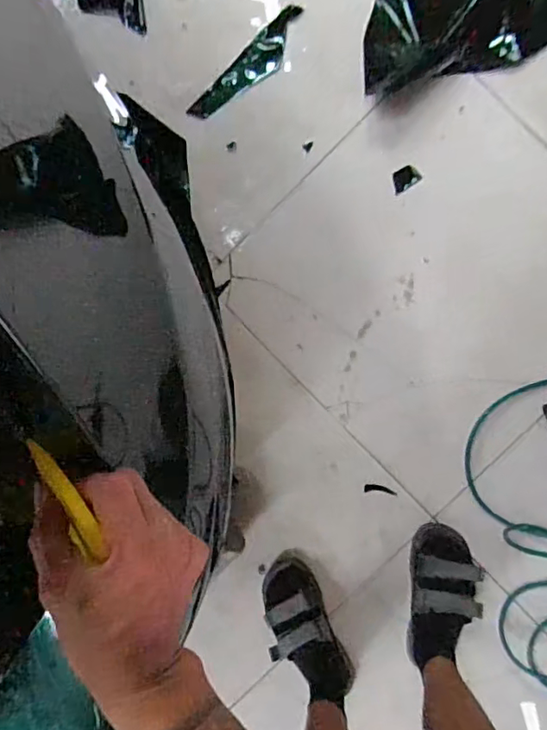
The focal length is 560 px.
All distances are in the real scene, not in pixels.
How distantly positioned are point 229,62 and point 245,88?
2.36 inches

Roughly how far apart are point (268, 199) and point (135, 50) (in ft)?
1.242

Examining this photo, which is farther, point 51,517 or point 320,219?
point 320,219

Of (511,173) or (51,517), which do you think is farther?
(511,173)

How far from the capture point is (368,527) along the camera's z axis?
1.001m

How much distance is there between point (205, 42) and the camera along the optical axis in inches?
40.09

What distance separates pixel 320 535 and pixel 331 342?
13.83 inches

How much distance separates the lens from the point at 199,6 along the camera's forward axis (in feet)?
3.342

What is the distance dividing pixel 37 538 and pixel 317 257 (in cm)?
79.4

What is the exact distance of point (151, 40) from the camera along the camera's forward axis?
3.384 feet

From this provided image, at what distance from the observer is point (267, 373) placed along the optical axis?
3.357ft

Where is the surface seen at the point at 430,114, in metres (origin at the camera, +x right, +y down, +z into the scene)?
(0.275, -0.438, 0.970)

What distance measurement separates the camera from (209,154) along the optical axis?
3.288 ft

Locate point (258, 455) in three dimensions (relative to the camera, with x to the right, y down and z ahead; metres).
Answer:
(-0.028, 0.167, 1.025)

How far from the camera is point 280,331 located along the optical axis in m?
1.016

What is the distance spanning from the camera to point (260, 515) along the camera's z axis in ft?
3.338

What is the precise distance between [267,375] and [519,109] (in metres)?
0.641

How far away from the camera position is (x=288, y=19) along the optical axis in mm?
997

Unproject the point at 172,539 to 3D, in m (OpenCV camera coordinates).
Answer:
(-0.050, 0.087, 0.278)

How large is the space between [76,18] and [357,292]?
720 millimetres
